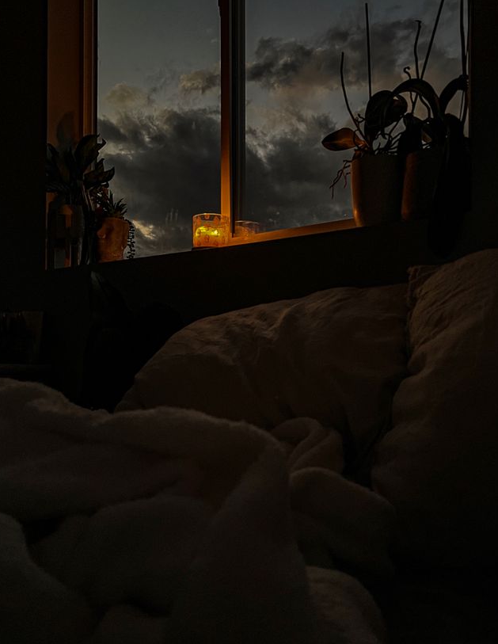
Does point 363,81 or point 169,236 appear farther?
point 169,236

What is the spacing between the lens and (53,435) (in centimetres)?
54

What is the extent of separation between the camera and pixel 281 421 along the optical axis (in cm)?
84

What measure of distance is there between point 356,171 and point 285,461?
1.14 m

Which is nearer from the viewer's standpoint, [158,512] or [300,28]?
[158,512]

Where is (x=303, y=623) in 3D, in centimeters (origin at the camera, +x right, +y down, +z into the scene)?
(3, 19, 36)

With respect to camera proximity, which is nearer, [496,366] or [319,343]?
[496,366]

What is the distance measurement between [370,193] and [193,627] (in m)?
1.21

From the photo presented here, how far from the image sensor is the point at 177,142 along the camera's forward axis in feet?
7.63

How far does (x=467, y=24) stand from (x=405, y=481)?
136 centimetres

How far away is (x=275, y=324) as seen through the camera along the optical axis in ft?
3.15

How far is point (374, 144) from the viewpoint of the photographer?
1.59m

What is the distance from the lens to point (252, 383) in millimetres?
886

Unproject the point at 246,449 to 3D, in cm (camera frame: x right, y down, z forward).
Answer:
(0, 10, 45)

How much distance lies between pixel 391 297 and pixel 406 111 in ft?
2.59

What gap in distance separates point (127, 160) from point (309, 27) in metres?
0.98

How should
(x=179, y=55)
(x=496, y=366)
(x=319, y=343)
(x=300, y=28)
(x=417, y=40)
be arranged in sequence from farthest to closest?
1. (x=179, y=55)
2. (x=300, y=28)
3. (x=417, y=40)
4. (x=319, y=343)
5. (x=496, y=366)

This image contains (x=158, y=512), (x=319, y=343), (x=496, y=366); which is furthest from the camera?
(x=319, y=343)

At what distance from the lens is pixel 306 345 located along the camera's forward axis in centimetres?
87

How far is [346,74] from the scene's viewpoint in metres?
1.79

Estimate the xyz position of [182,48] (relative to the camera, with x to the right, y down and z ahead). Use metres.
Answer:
(-0.27, -1.12, 2.29)

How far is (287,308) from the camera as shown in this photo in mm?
1007

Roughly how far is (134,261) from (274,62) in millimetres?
863
